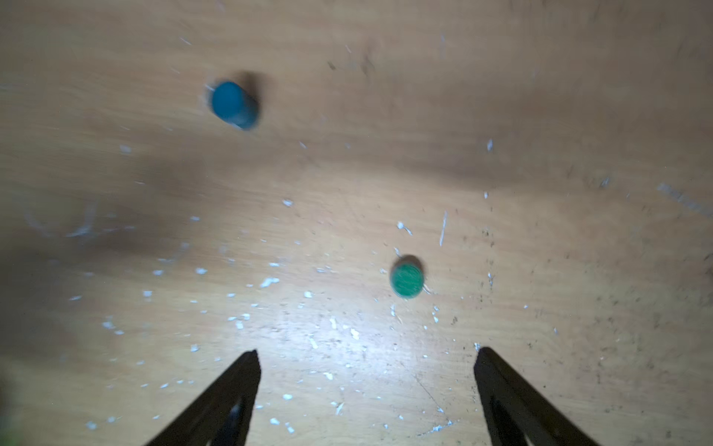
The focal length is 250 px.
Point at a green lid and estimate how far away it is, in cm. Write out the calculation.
Location: (407, 277)
Endpoints: (390, 280), (423, 280)
Size in the image = 423 - 390 = 33 px
Real size: about 3.1 cm
Distance = focal length * real size / size in the image = 250 * 3.1 / 33 = 23.5 cm
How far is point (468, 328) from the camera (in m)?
0.245
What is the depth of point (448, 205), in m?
0.244
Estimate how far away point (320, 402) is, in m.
0.259
